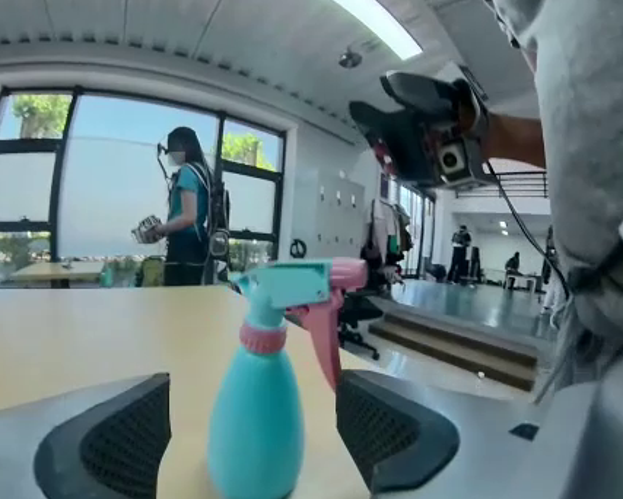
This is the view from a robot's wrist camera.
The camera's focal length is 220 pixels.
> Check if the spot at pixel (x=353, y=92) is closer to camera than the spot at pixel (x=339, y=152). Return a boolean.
True
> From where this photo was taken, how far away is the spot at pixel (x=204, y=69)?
Roughly 1.65 metres from the viewpoint.
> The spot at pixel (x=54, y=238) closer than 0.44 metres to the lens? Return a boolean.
False
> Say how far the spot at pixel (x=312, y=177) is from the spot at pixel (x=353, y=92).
~1.13 metres
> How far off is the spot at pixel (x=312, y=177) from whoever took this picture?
Depth: 2.48 metres.
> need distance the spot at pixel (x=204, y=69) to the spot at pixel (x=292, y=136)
About 1.30 metres apart.
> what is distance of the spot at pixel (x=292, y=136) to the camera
Maybe 2.67 metres.
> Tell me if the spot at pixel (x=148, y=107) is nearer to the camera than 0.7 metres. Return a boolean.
False
